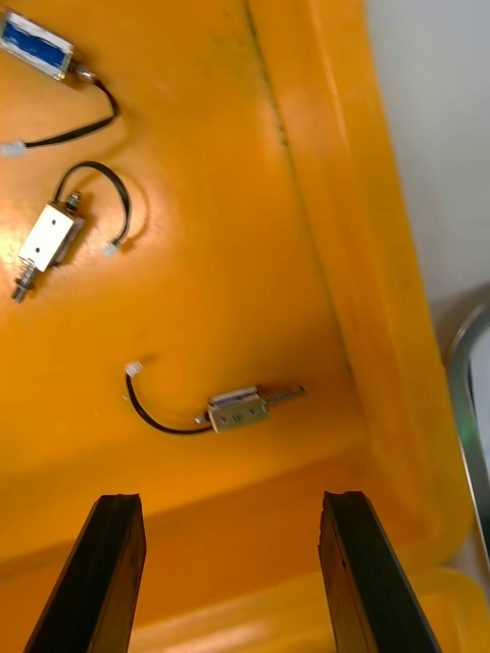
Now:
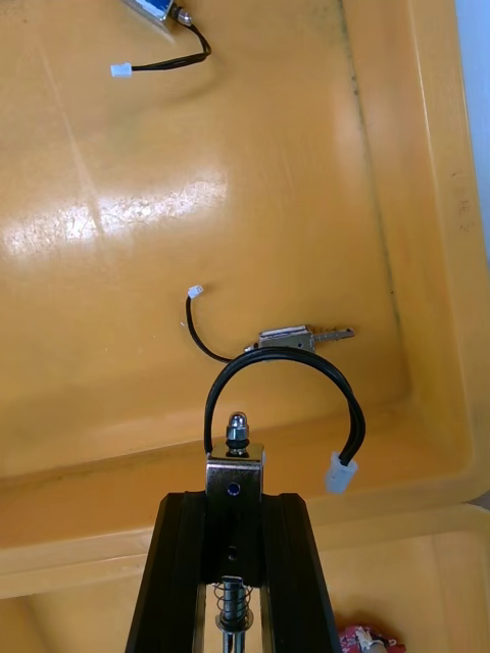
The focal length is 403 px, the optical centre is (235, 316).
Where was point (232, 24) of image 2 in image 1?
[142, 76]
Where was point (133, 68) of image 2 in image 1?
[27, 145]
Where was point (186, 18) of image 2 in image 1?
[86, 74]
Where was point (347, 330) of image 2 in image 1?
[300, 388]
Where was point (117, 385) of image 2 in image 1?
[60, 469]
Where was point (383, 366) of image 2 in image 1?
[340, 417]
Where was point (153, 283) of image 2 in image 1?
[87, 359]
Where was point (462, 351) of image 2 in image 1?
[418, 424]
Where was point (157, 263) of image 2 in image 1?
[89, 338]
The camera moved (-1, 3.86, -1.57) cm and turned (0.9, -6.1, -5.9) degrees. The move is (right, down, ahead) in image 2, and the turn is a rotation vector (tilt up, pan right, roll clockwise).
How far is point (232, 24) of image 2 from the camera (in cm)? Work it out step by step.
In image 1: (142, 76)
Lens distortion: small
With the camera's turn undone = (142, 76) rotated by (-0.9, 6.1, 5.9) degrees = (211, 82)
Disparity in y = 82 - 24 = 58 px
Pixels from centre = 82 - 316 = -234 px
Depth = (focal length · move down - pixels from centre · move ahead) / disparity = (403 · 3.86 - (-234) · (-1.57)) / 58 = (1555.58 - 367.38) / 58 = 1188.2 / 58 = 20.5 cm
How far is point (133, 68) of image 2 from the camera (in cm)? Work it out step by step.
In image 1: (27, 145)
Lens distortion: small
With the camera's turn undone = (27, 145) rotated by (-0.9, 6.1, 5.9) degrees = (97, 143)
Disparity in y = 143 - 68 = 75 px
Pixels from centre = 143 - 316 = -173 px
Depth = (focal length · move down - pixels from centre · move ahead) / disparity = (403 · 3.86 - (-173) · (-1.57)) / 75 = (1555.58 - 271.61) / 75 = 1283.97 / 75 = 17.1 cm
